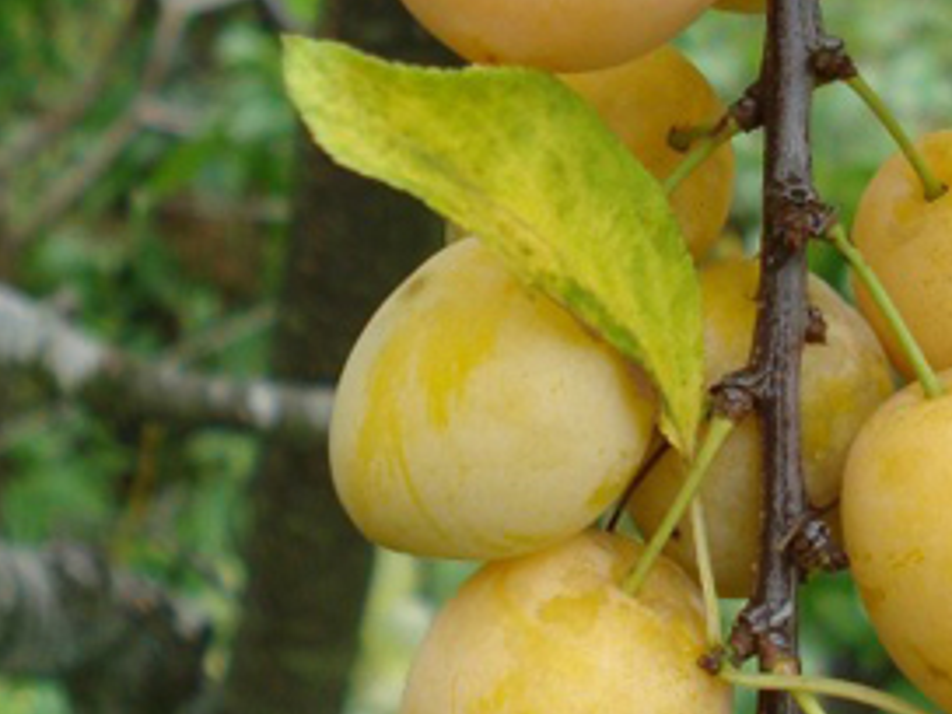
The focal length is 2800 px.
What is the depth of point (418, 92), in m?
0.226
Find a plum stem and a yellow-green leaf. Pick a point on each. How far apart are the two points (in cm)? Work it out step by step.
Plum stem: pixel (887, 309), depth ≈ 24.8 cm
Yellow-green leaf: pixel (523, 194), depth ≈ 23.1 cm
Offset across the image ≈ 3.2 cm
Depth offset = 24.8 - 23.1 = 1.7 cm
Total distance = √(offset across the image² + depth offset²) = √(3.2² + 1.7²) = 3.6 cm
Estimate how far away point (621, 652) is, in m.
0.235
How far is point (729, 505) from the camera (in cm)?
25.5
